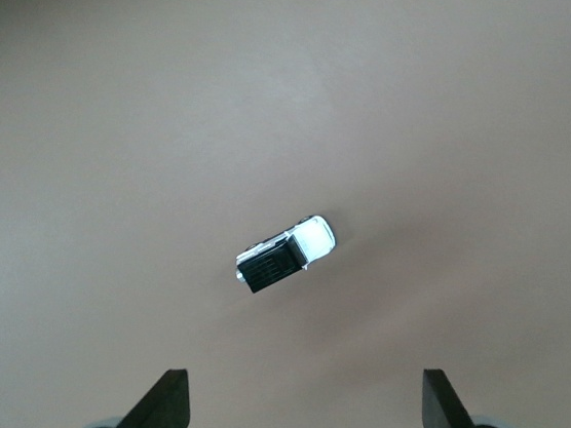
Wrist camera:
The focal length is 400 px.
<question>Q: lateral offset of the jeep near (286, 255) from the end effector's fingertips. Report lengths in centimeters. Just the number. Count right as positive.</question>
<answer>-4.7</answer>
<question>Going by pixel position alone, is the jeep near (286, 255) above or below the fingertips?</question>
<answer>above</answer>
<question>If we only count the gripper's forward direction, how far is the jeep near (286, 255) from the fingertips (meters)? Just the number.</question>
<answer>0.329</answer>
